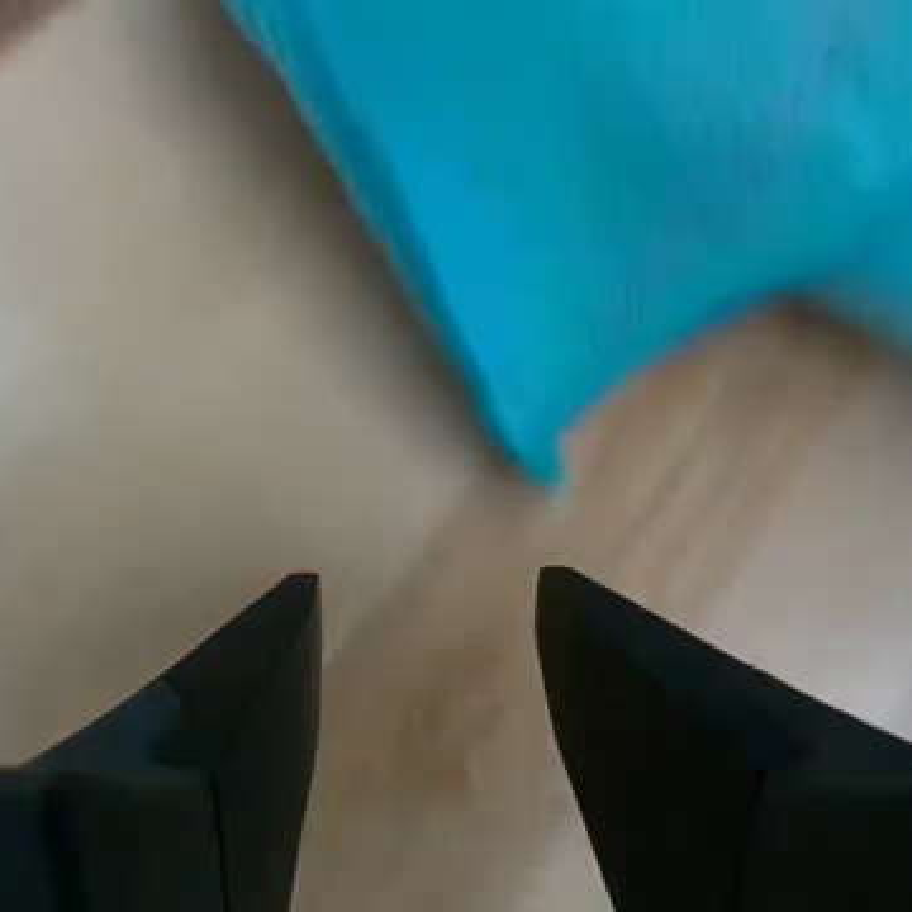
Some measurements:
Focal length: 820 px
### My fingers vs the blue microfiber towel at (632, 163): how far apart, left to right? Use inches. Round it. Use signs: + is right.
1

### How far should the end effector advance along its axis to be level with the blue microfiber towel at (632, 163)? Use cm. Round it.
3

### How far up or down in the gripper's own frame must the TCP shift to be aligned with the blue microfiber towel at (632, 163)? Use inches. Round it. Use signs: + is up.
2

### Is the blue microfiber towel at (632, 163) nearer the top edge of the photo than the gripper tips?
yes

